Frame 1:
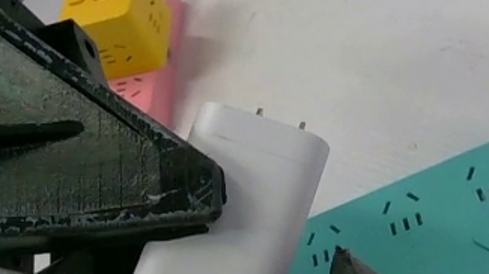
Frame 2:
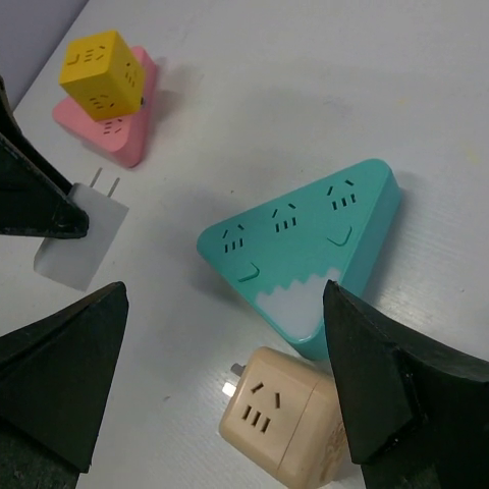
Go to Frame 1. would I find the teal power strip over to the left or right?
Right.
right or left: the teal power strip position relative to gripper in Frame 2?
Right.
